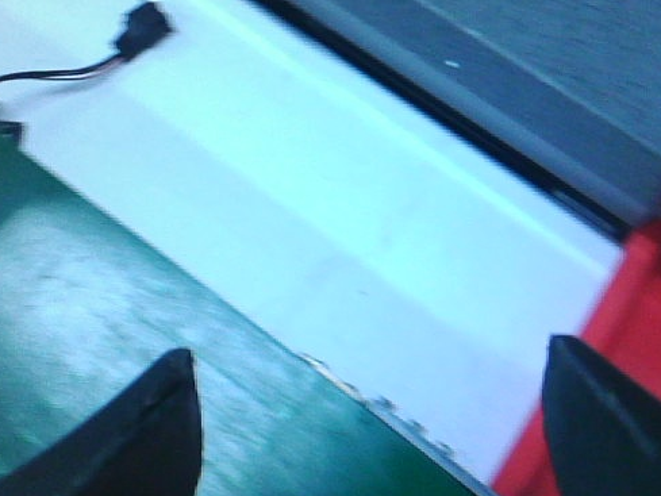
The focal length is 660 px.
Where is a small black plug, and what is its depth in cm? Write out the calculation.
Location: (149, 27)
Opposite edges: (115, 46), (163, 13)
Apparent span = sqrt((163 - 115)**2 + (46 - 13)**2) = 58 px
Physical span ~ 3.4 cm
Distance from the camera = focal length * physical span / apparent span = 660 * 3.4 / 58 = 38.7 cm
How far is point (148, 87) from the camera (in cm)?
39.6
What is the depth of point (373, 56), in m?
0.415
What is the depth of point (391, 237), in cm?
37.5
